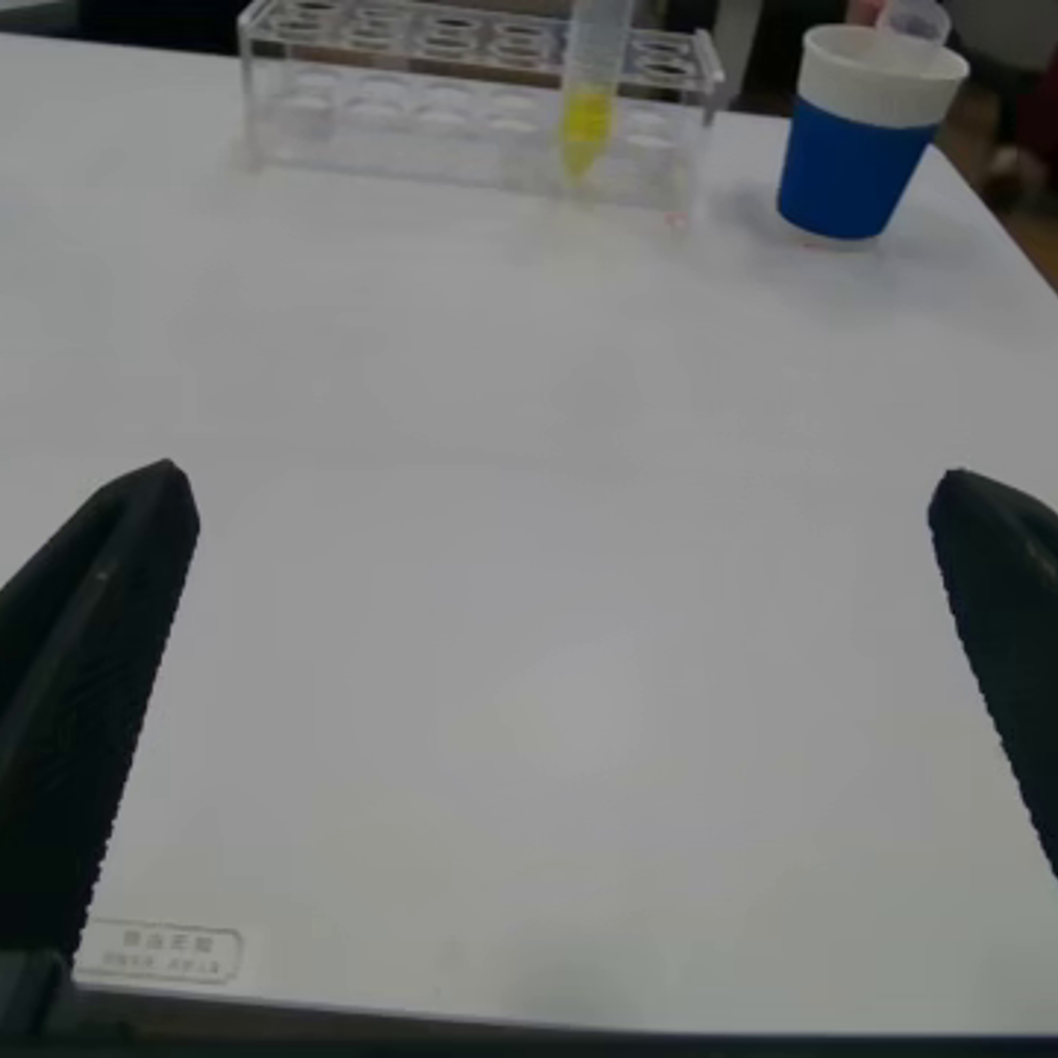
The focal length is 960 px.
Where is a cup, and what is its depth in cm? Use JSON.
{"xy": [874, 104], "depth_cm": 43.8}
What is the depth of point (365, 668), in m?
0.274
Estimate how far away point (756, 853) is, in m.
0.242
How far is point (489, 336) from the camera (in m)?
0.407
